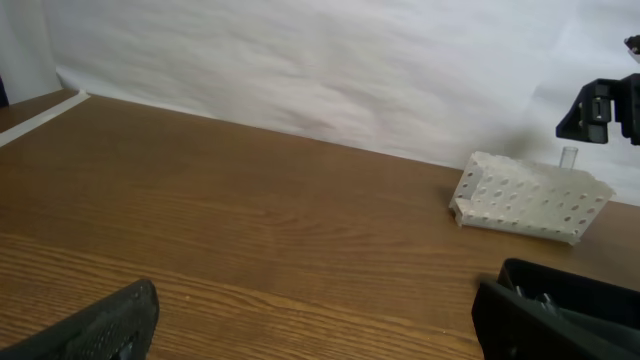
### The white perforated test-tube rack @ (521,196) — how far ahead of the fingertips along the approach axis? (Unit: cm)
around 33.0 centimeters

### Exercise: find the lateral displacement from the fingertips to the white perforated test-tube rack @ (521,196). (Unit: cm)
right: 26.3 centimeters

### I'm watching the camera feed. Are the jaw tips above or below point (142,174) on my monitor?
below

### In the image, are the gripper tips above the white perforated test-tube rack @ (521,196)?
no

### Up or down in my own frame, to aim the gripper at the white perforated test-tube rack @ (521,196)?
down

